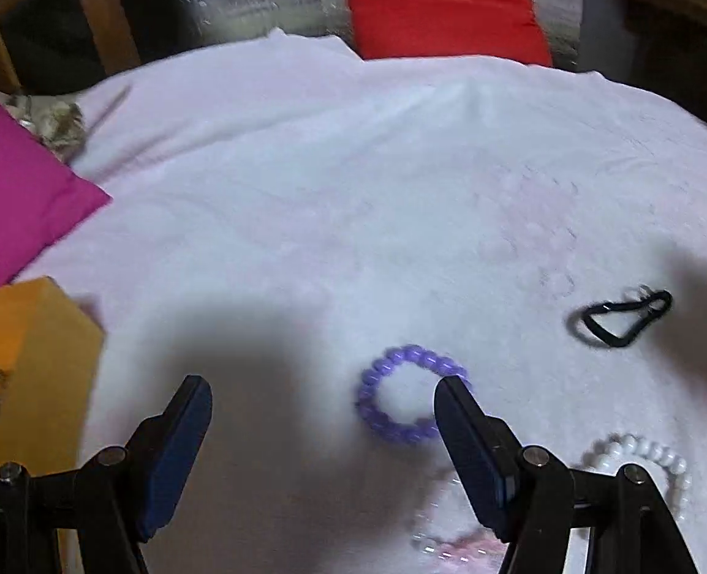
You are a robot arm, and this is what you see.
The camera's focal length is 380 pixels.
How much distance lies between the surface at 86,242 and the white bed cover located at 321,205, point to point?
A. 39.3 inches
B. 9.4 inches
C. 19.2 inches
B
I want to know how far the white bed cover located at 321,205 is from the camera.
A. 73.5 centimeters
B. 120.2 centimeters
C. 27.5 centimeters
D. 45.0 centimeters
C
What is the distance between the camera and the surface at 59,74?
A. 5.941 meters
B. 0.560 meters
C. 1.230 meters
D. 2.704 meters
B
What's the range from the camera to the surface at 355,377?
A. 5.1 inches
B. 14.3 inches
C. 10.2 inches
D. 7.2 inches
D
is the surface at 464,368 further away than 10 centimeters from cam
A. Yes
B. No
A
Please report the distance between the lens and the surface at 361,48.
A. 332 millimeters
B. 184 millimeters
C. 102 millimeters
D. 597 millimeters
D
